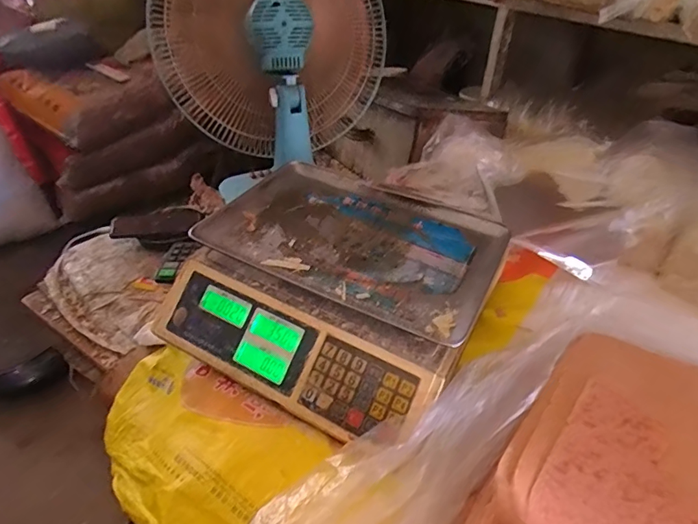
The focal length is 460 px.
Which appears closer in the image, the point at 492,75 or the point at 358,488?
the point at 358,488

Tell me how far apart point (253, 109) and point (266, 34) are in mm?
579

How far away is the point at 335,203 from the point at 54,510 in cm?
82.3

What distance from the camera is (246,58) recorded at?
1.104 m

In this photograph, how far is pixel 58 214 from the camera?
1.613 meters

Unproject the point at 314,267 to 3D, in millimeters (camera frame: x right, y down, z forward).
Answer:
(-39, 6, 516)

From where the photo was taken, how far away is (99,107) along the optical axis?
1.503m

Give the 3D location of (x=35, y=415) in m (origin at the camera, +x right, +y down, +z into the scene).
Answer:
(-0.696, 0.341, 1.012)

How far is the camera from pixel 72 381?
3.349ft

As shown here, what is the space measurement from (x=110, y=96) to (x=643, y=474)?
1.718m

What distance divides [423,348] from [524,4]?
846 mm

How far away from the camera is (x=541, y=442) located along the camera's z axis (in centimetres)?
40.4

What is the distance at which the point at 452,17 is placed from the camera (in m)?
1.532

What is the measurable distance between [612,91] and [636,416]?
3.625ft

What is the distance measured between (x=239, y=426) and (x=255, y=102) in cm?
97.4

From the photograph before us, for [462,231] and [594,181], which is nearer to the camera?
[462,231]

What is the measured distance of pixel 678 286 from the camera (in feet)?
2.067

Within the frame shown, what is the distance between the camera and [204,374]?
1.722 feet

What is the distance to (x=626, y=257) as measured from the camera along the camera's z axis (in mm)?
654

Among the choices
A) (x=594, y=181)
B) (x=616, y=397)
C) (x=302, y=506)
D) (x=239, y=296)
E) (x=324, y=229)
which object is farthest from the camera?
(x=594, y=181)

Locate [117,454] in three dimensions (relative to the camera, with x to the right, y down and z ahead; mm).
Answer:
(-280, 232, 551)

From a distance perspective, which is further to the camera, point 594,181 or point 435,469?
point 594,181

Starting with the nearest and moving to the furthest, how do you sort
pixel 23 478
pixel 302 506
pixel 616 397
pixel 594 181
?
pixel 302 506 < pixel 616 397 < pixel 594 181 < pixel 23 478
